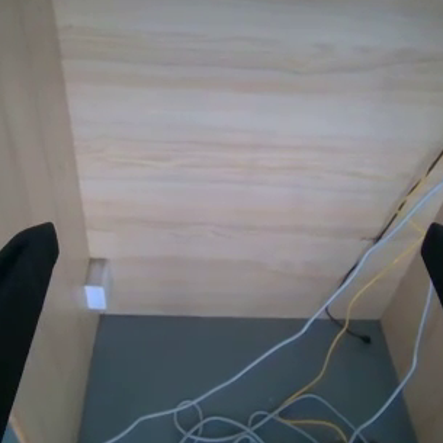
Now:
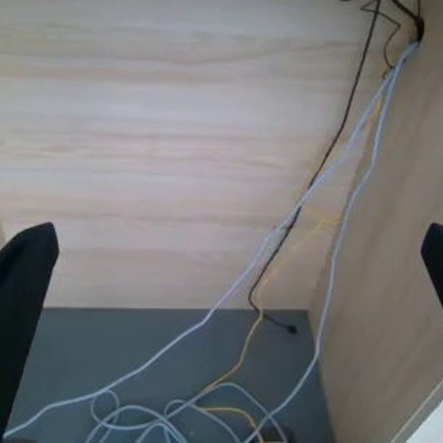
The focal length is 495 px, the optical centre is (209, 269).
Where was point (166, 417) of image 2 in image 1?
[251, 429]
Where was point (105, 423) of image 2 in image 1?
[190, 435]
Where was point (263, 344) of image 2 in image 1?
[340, 355]
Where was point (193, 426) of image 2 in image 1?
[280, 439]
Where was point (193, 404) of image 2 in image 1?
[277, 416]
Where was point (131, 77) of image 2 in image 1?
[245, 87]
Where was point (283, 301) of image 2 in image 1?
[363, 311]
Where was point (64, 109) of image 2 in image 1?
[171, 118]
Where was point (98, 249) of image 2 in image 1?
[179, 258]
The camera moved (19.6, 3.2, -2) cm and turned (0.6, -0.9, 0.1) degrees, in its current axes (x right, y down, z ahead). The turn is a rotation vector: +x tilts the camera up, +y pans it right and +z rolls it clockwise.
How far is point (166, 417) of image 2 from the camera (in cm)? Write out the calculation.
Same point in image 1: (251, 429)
Lens distortion: small
Corrected for the turn = (251, 429) rotated by (-0.6, 0.9, -0.1) degrees = (259, 435)
Parallax in x = 259 - 166 = 93 px
Pixels from centre = 259 - 209 = 50 px
Depth = (focal length * move right - pixels from centre * move ahead) / parallax = (495 * 19.6 - 50 * (-2)) / 93 = (9702 - (-100)) / 93 = 9802 / 93 = 105.4 cm
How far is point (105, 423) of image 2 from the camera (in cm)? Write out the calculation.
Same point in image 1: (190, 435)
Lens distortion: small
Corrected for the turn = (190, 435) rotated by (-0.6, 0.9, -0.1) degrees = (198, 441)
Parallax in x = 198 - 105 = 93 px
Pixels from centre = 198 - 209 = -11 px
Depth = (focal length * move right - pixels from centre * move ahead) / parallax = (495 * 19.6 - (-11) * (-2)) / 93 = (9702 - 22) / 93 = 9680 / 93 = 104.1 cm
